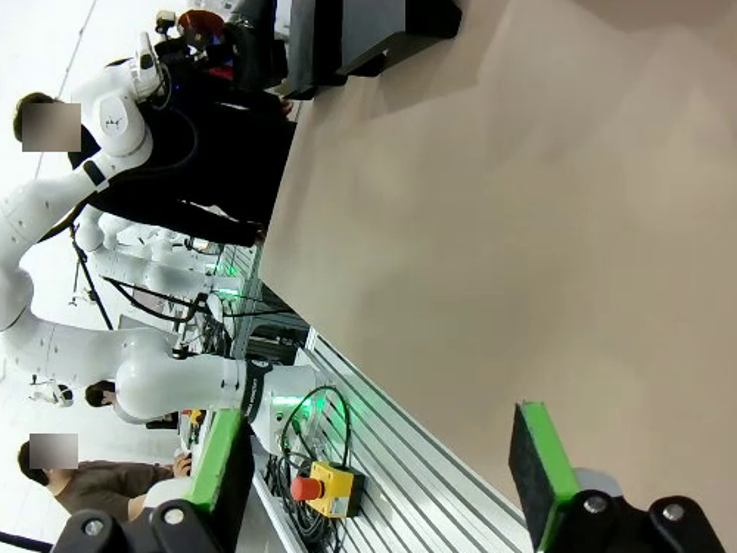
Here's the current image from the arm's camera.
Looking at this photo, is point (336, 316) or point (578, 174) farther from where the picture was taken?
point (336, 316)
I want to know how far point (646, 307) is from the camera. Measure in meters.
0.266
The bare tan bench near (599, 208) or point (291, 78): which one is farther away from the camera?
point (291, 78)
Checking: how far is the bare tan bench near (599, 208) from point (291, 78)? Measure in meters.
0.817
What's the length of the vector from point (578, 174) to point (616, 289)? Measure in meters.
0.091
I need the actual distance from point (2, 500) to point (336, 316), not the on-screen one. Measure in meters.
3.780
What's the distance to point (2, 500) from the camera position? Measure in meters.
2.954
